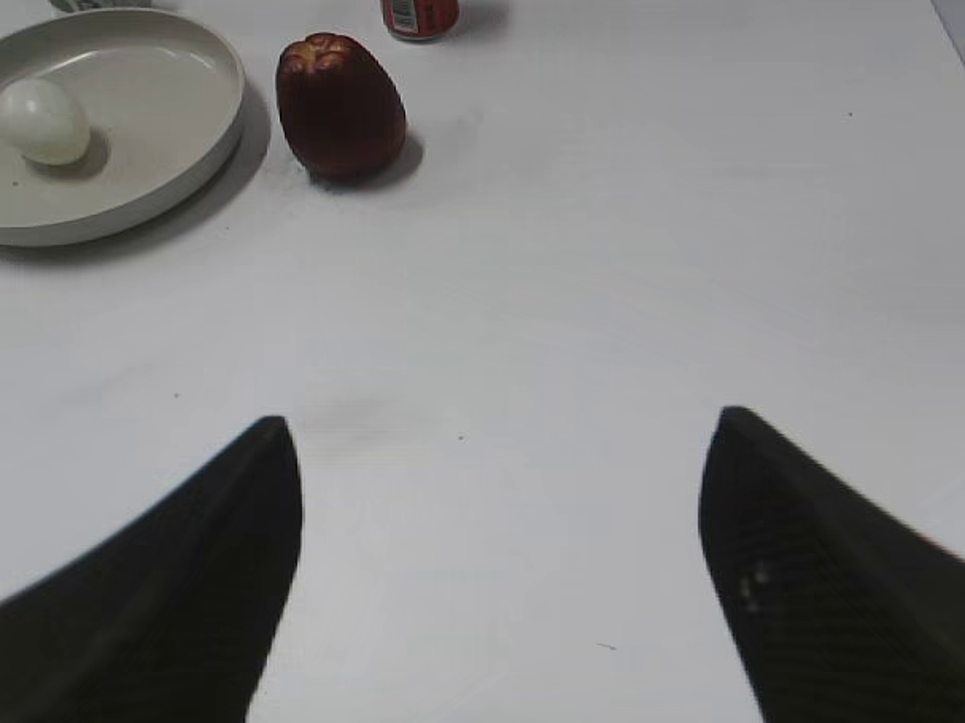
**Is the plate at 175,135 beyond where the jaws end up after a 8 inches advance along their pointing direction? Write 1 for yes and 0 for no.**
1

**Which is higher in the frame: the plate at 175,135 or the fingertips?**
the plate at 175,135

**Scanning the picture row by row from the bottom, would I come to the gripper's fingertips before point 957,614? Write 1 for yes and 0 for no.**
0

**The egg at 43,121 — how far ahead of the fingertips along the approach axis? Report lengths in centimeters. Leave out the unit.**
35.3

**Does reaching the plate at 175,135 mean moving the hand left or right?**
left

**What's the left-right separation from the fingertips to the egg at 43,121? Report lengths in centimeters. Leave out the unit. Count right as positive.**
-25.2

